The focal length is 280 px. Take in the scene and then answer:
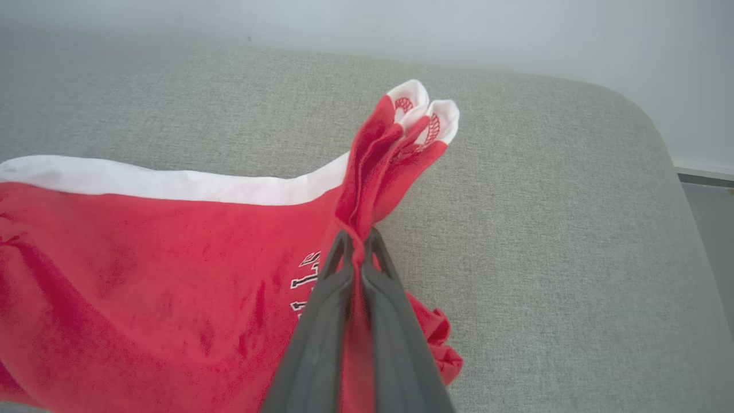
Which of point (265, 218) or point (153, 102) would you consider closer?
point (265, 218)

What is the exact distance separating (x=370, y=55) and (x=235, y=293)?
1.283ft

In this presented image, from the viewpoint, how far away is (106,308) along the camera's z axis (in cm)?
16.0

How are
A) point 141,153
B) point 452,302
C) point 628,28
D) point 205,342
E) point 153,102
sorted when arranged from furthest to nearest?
1. point 628,28
2. point 153,102
3. point 141,153
4. point 452,302
5. point 205,342

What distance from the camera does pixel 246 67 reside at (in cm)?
25.9

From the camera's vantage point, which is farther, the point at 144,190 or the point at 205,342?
the point at 144,190

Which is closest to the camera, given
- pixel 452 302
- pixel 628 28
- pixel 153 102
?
pixel 452 302

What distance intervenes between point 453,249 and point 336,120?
142mm

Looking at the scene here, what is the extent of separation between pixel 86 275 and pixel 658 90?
0.732 m

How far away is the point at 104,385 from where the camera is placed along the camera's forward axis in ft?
0.481

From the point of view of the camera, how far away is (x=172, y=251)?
0.586 ft

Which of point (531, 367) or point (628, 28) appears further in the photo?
point (628, 28)

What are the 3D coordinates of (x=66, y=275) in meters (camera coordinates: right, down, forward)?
(-0.186, 0.031, 0.162)

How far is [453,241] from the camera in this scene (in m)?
0.201

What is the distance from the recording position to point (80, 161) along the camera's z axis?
19.6 centimetres

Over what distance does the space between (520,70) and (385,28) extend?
21.4 centimetres

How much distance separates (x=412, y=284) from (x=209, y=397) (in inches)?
5.32

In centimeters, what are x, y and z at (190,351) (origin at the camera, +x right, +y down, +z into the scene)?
(-10.1, 7.2, 15.5)

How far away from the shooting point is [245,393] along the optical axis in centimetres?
14.8

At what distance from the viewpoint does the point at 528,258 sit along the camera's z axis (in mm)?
202

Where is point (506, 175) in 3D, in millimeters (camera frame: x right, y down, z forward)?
(114, -41, 227)

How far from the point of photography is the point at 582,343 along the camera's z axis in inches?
7.28

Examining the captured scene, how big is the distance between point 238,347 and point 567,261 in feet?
0.765
